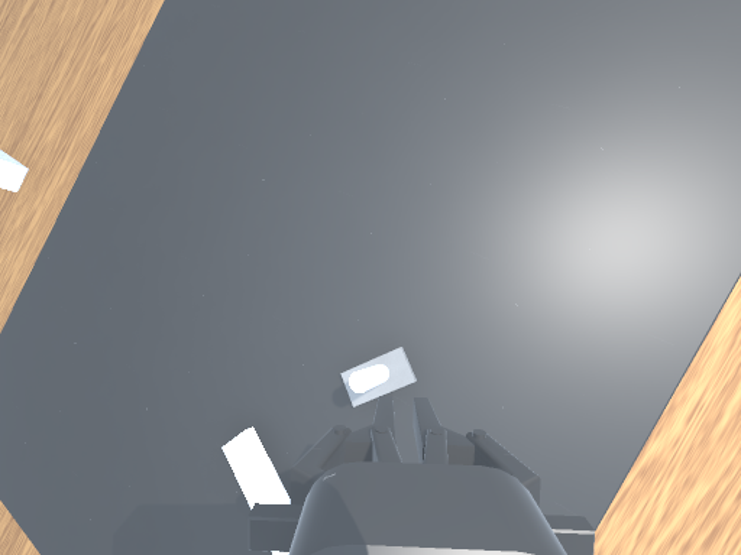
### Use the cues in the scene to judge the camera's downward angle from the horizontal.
70°

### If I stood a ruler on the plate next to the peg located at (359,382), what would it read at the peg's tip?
6.0 cm

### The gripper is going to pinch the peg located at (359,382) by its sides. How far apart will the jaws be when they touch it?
1.7 cm

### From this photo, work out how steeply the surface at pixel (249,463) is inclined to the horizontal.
0°

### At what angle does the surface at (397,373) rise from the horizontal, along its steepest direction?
1°

